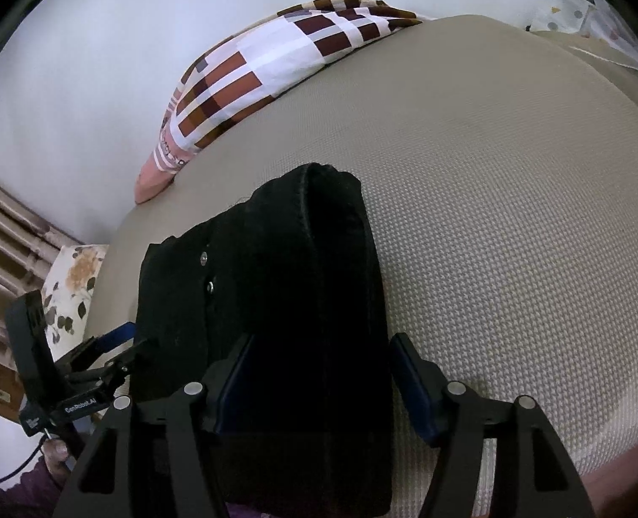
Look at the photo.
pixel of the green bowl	no green bowl in this image
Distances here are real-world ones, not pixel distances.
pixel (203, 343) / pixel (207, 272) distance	4.5 centimetres
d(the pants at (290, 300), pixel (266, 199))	5.2 centimetres
